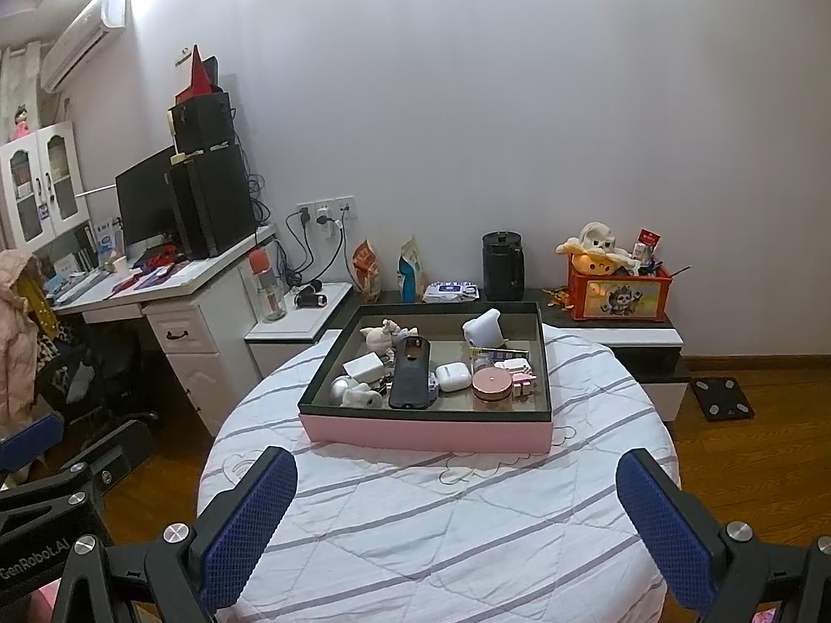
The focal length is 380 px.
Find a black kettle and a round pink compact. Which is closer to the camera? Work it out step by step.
Black kettle: pixel (502, 266), depth ≈ 121.5 cm
Round pink compact: pixel (493, 384), depth ≈ 41.1 cm
Comparison: 41.1 < 121.5
Closer: round pink compact
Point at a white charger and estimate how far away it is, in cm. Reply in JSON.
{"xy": [365, 365], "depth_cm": 50.9}
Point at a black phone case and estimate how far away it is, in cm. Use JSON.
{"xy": [410, 378], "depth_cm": 45.1}
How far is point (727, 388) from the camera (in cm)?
135.3
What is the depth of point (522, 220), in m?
1.271
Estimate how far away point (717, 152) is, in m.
1.001
